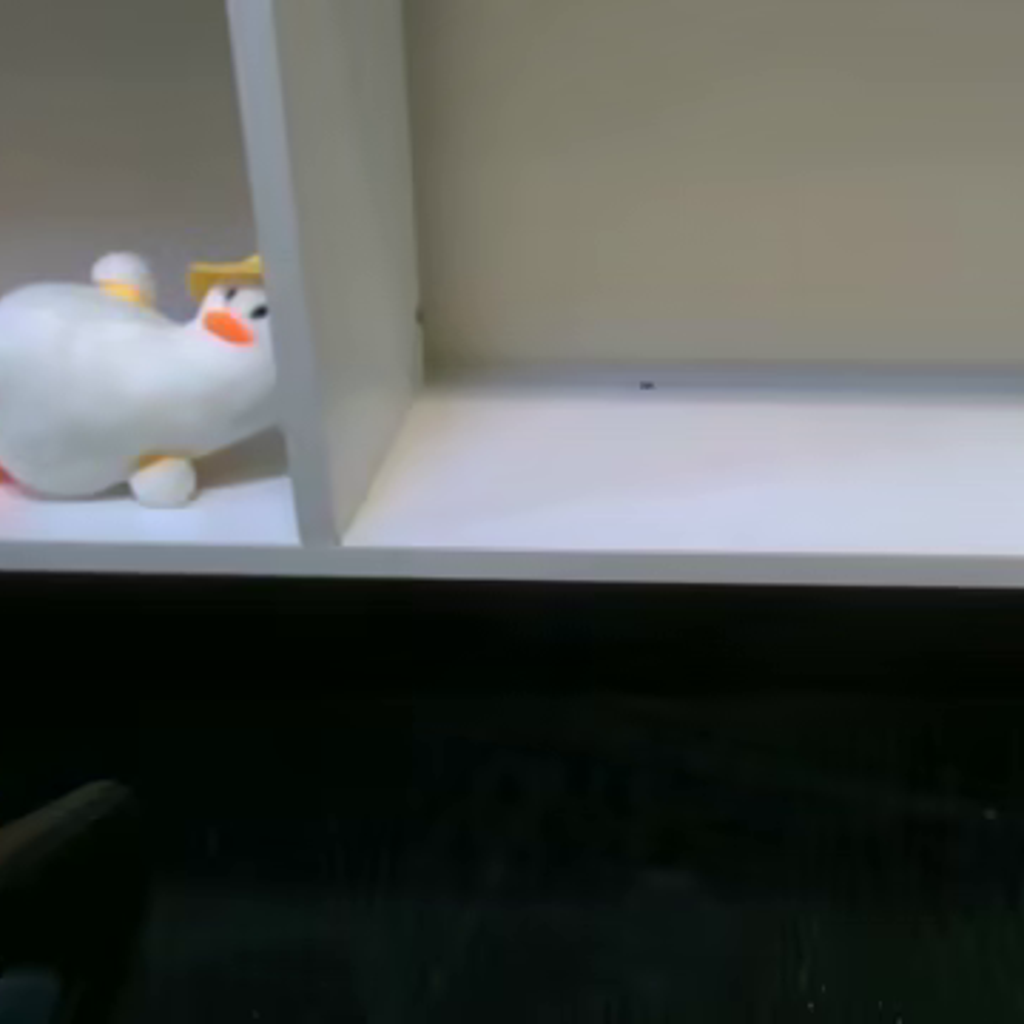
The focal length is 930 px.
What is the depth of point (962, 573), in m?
0.315
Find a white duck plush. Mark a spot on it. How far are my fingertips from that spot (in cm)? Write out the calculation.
Where the fingertips would meet: at (592, 807), depth ~ 9.9 cm
White duck plush: at (118, 393), depth ~ 30.0 cm
Ahead = object depth - fingertip depth = 30.0 - 9.9 = 20.1 cm
Right of the fingertips ~ -15.3 cm
Down from the fingertips ~ -7.2 cm
Distance = sqrt(ahead**2 + right**2 + down**2) = sqrt(20.1**2 + (-15.3)**2 + (-7.2)**2) = 26.3 cm
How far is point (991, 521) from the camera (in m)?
0.334
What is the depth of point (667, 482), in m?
0.359
